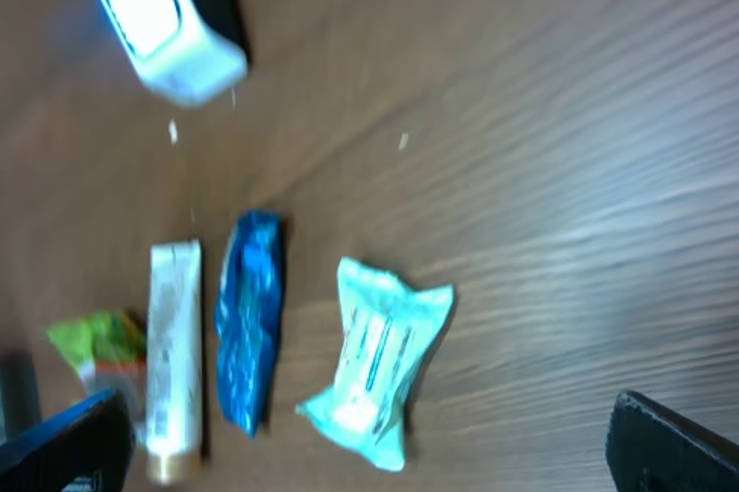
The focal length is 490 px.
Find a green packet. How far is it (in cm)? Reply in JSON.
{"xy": [393, 316], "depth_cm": 34.2}
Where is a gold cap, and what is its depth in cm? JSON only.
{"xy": [170, 466], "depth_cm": 44.4}
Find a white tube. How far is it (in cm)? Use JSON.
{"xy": [175, 365], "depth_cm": 45.5}
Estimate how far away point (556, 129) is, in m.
0.30
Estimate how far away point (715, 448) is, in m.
0.07
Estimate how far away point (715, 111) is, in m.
0.26
